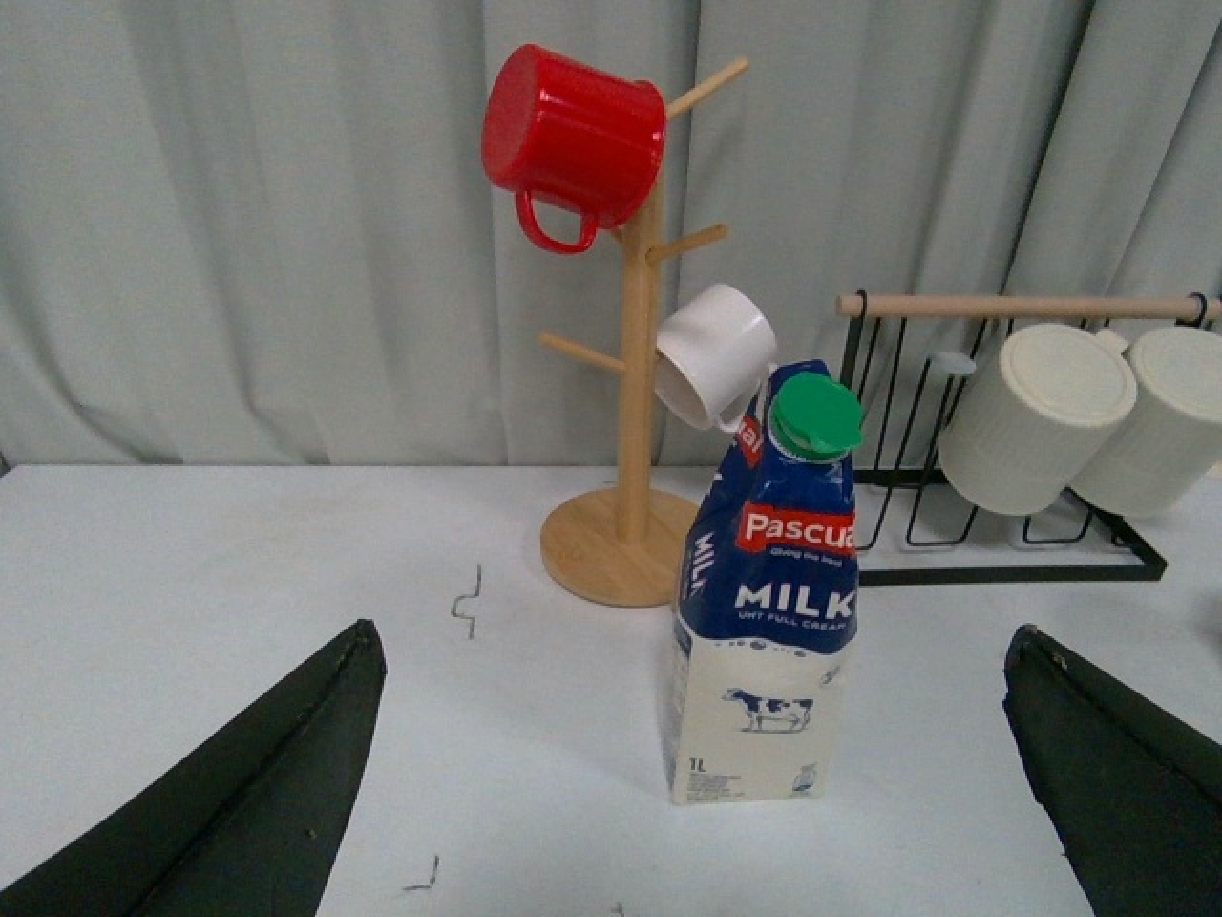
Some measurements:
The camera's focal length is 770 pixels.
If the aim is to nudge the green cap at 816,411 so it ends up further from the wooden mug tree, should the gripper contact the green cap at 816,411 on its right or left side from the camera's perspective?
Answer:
Left.
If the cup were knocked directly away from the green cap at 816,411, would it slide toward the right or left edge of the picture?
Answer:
Left.
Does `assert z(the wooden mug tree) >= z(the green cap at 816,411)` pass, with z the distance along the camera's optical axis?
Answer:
Yes.
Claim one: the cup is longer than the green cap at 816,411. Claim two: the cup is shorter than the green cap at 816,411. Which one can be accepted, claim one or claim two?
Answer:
Claim one.
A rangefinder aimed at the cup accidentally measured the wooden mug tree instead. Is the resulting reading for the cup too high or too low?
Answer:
Too high.
